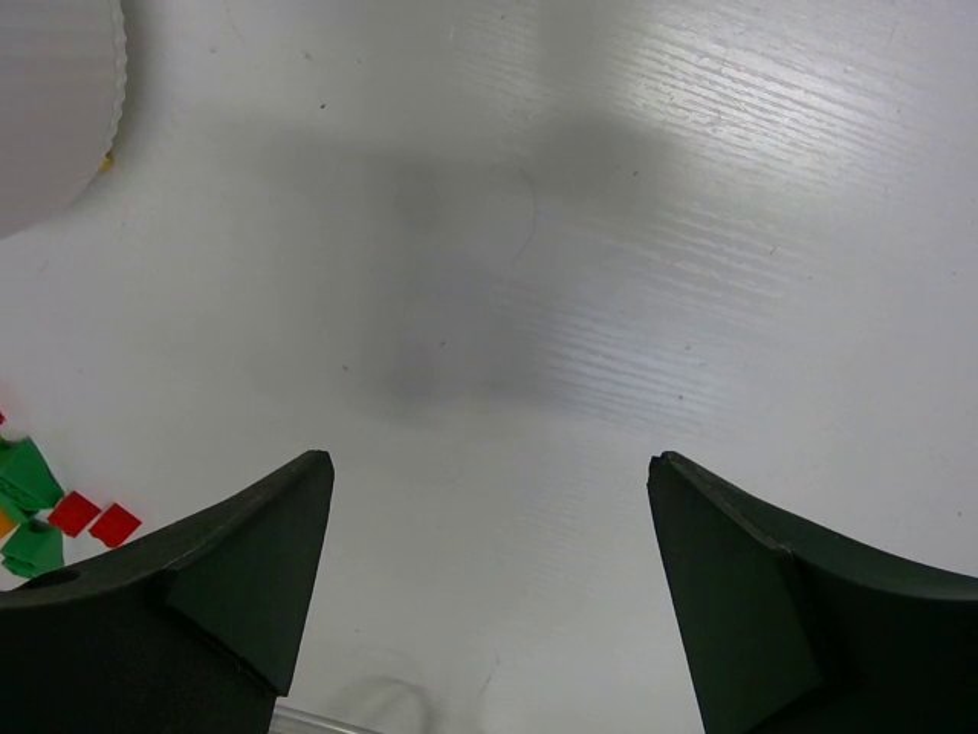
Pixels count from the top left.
the red lego brick at 72,513 distance along gripper axis (metres) ... 0.06
left or right from the fingertips to the red lego brick at 72,513 ... left
fingertip-to-green brick at 28,485 distance (metres) ... 0.25
